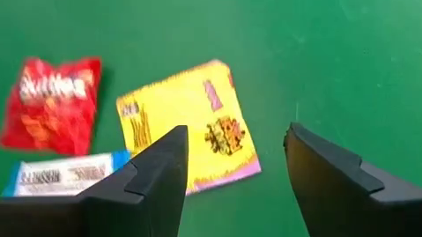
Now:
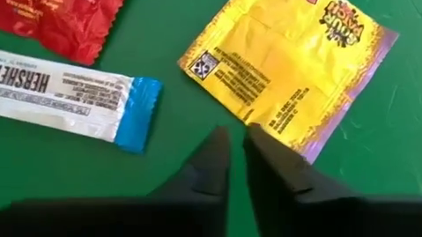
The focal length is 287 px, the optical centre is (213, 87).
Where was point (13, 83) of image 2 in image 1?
[39, 181]
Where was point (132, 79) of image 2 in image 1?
[111, 154]
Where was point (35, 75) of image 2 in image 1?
[51, 172]
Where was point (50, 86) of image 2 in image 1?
[61, 176]
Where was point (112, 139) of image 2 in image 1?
hidden
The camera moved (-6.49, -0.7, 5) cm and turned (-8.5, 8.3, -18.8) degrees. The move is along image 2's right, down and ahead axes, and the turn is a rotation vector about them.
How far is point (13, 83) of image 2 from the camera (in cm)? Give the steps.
Match in image 1: (39, 181)
Lens distortion: small
With the camera's turn undone = (39, 181) rotated by (8.5, -8.3, 18.8) degrees = (-35, 72)
Parallax in x = -35 - 13 = -48 px
Pixels from centre = -35 - 213 = -248 px
Depth = (focal length × move right - pixels from centre × move ahead) / parallax = (287 × (-6.49) - (-248) × 5) / (-48) = (-1862.63 - (-1240)) / (-48) = -622.63 / (-48) = 13.0 cm
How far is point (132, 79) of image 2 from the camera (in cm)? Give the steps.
Match in image 1: (111, 154)
Lens distortion: small
With the camera's turn undone = (111, 154) rotated by (8.5, -8.3, 18.8) degrees = (53, 69)
Parallax in x = 53 - 132 = -79 px
Pixels from centre = 53 - 213 = -160 px
Depth = (focal length × move right - pixels from centre × move ahead) / parallax = (287 × (-6.49) - (-160) × 5) / (-79) = (-1862.63 - (-800)) / (-79) = -1062.63 / (-79) = 13.5 cm
